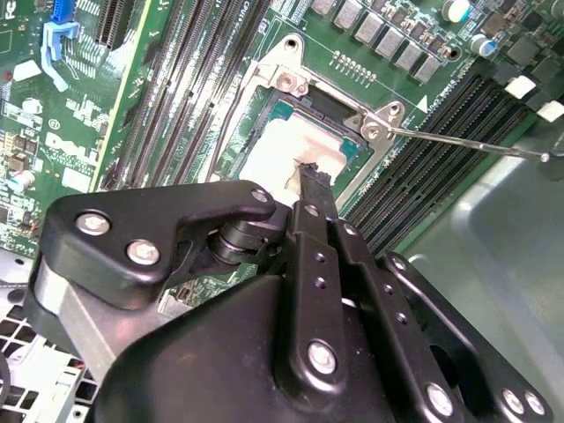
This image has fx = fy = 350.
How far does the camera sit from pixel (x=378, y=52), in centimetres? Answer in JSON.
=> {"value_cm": 14}
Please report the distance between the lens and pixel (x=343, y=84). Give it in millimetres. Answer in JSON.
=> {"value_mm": 156}
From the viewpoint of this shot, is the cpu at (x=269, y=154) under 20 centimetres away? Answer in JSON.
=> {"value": true}
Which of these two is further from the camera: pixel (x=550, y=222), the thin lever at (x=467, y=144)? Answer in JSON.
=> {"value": "pixel (x=550, y=222)"}
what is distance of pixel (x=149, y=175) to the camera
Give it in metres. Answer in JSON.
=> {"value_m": 0.18}
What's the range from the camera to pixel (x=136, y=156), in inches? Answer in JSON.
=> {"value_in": 7}
